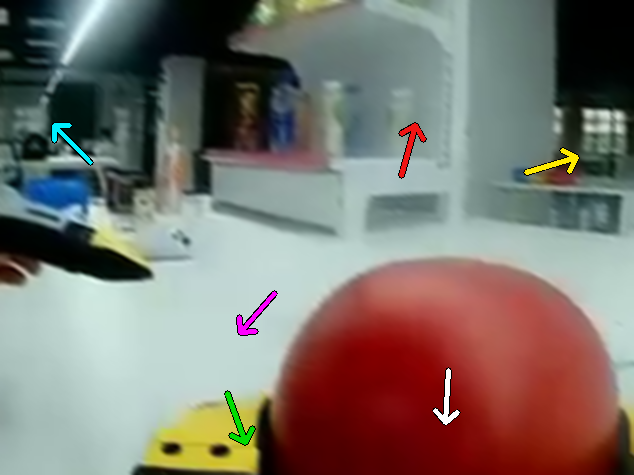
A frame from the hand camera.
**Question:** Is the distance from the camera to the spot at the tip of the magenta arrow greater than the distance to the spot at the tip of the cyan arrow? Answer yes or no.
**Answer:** No.

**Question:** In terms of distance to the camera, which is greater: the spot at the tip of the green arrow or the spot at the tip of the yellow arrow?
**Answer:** The spot at the tip of the yellow arrow.

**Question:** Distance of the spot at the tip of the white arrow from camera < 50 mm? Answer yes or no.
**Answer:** No.

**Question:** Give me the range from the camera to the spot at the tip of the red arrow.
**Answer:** Around 1330 mm.

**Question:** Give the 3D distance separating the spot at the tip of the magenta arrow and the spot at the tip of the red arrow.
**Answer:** Around 943 mm.

